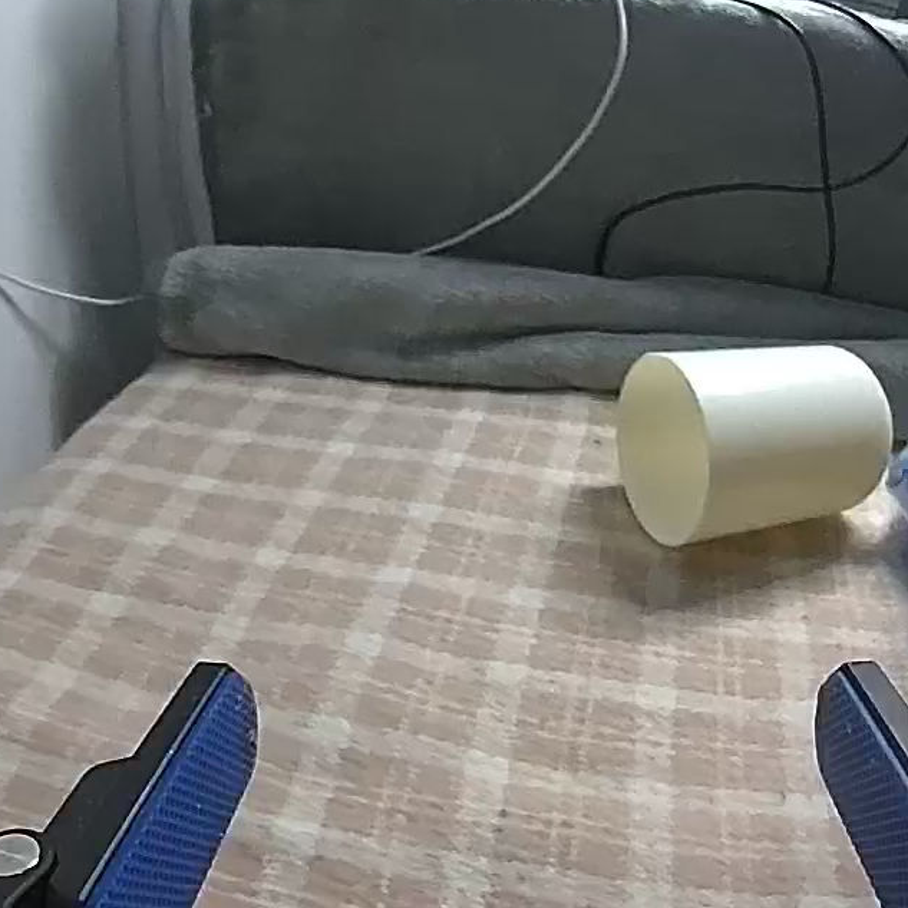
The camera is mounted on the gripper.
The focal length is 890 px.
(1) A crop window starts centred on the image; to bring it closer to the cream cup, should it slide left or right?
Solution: right
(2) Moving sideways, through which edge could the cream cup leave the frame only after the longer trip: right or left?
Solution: left
